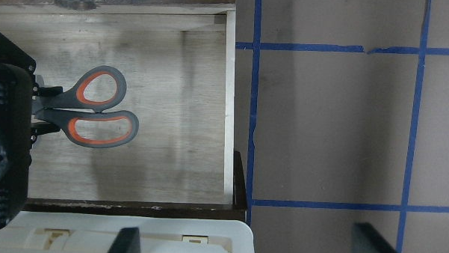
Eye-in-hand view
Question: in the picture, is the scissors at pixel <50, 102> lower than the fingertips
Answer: No.

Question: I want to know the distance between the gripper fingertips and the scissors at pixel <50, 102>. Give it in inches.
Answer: Estimated at 10.2 in.

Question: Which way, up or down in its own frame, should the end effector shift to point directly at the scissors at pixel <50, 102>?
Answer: Shift up.

